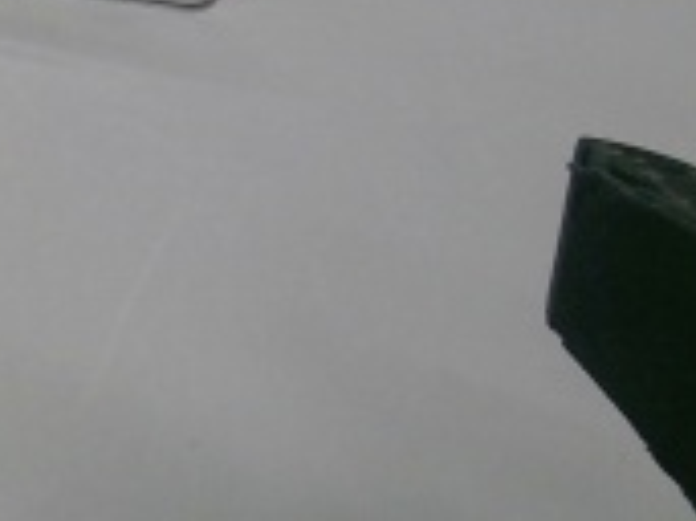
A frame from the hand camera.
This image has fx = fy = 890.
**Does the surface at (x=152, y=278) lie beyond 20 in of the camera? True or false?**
false

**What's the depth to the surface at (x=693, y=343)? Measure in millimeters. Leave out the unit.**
87

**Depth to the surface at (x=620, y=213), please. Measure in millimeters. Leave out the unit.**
94

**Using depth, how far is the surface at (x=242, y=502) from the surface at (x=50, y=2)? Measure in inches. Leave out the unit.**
8.9

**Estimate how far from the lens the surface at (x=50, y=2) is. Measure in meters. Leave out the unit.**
0.323

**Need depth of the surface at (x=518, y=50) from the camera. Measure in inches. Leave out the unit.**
11.4

